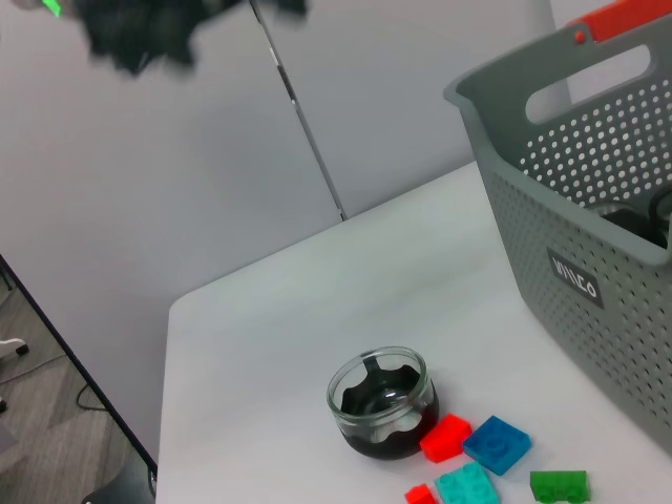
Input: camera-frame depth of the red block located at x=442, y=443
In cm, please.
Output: 42.7 centimetres
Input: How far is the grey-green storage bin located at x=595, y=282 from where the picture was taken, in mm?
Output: 349 millimetres
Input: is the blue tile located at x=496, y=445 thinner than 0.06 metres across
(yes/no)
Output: Yes
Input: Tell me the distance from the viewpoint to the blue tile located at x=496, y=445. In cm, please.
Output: 41.5 centimetres
